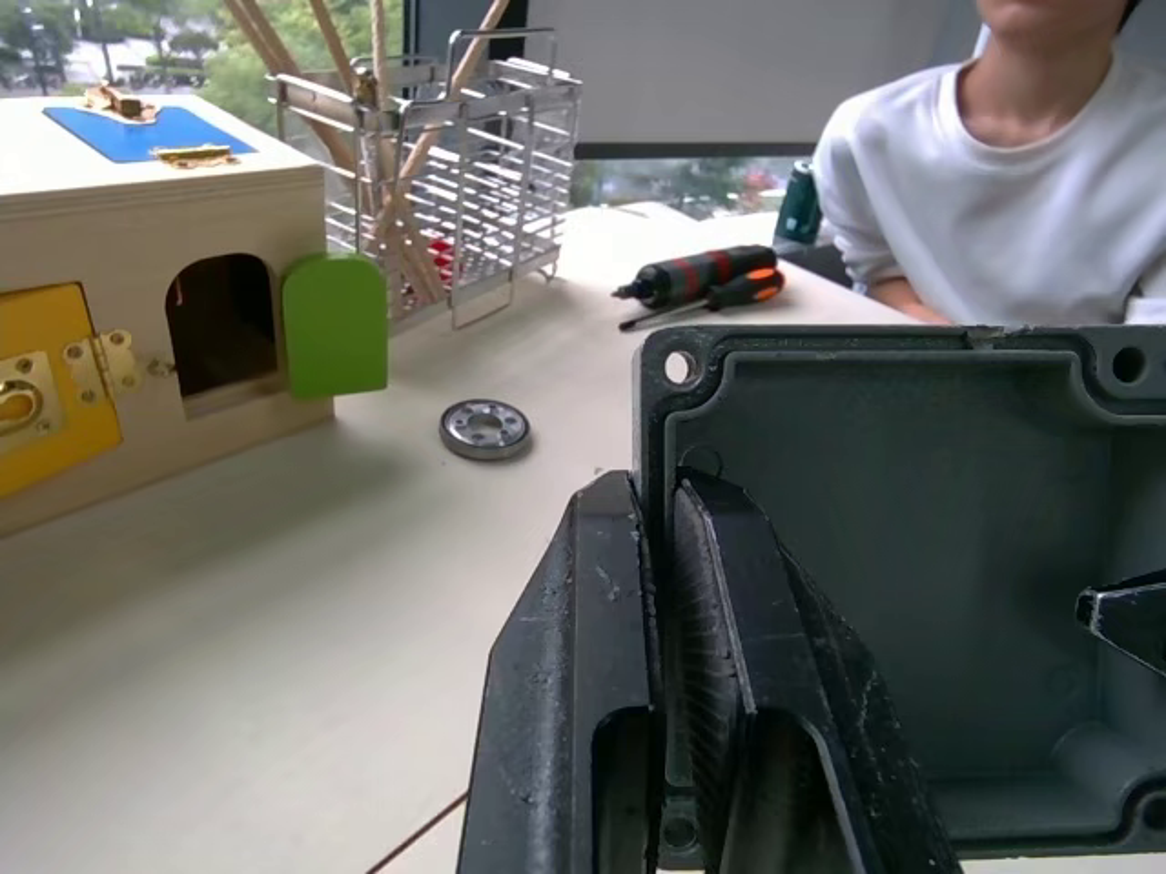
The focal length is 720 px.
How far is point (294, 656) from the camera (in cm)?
26.7
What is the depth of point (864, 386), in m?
0.105
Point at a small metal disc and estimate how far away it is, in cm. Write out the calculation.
Pixel: (483, 430)
Edge pixels: (439, 430), (531, 430)
Size in the image = 531 - 439 = 92 px
Real size: about 4.8 cm
Depth = focal length * real size / size in the image = 720 * 4.8 / 92 = 37.6 cm
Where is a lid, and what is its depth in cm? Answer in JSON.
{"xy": [910, 565], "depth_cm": 10.9}
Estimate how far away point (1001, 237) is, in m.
0.760
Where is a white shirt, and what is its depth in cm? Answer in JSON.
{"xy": [992, 173], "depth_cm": 74.3}
